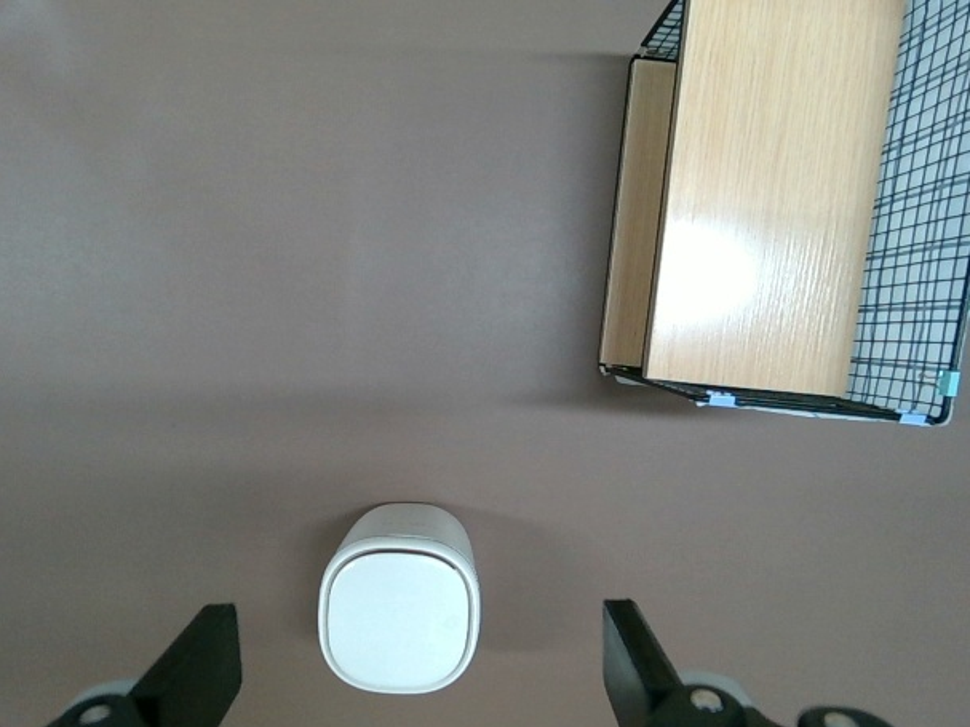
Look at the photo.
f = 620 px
Input: you're the gripper. is the lid less than 200 millimetres from your fingertips?
Output: No.
